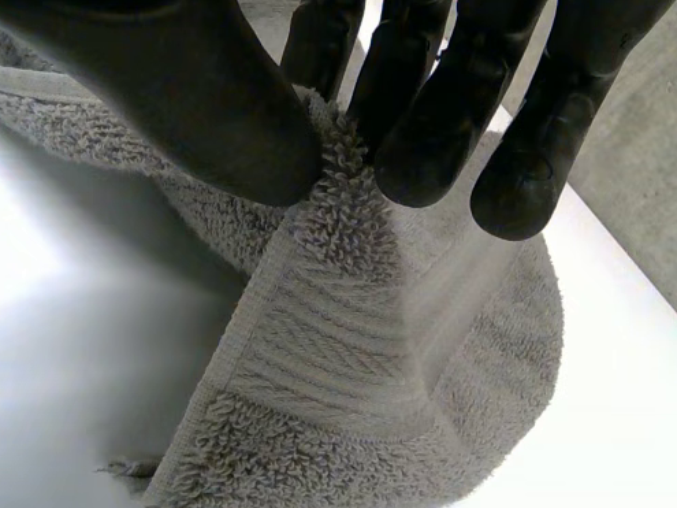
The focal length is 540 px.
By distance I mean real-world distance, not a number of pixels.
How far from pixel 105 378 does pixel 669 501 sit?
1.138ft

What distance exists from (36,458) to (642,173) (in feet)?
2.110

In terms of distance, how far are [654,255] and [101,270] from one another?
1.979 feet

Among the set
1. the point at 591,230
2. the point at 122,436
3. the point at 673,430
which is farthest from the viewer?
the point at 591,230

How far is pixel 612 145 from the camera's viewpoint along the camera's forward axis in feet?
2.052

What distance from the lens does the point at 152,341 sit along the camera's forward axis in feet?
0.646

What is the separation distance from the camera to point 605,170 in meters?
0.633

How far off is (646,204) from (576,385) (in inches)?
13.69

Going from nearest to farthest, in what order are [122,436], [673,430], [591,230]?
[122,436] → [673,430] → [591,230]

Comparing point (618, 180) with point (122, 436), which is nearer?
point (122, 436)

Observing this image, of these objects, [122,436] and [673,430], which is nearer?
[122,436]

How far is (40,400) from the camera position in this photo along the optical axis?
168mm

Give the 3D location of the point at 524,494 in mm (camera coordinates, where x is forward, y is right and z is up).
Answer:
(268, 92, -120)

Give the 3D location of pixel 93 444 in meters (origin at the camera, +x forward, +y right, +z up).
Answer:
(0.169, -0.076, -0.059)

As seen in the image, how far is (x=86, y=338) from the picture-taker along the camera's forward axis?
0.608ft

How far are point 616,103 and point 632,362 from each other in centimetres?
33.1

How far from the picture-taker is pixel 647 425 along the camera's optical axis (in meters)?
0.384

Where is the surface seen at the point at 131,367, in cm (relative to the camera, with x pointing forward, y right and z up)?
(18.8, -7.2, -3.9)

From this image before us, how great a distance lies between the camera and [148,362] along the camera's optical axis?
193mm

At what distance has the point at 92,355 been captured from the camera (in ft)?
0.602

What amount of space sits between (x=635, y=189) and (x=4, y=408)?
0.644 m

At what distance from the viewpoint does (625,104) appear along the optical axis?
2.009 ft
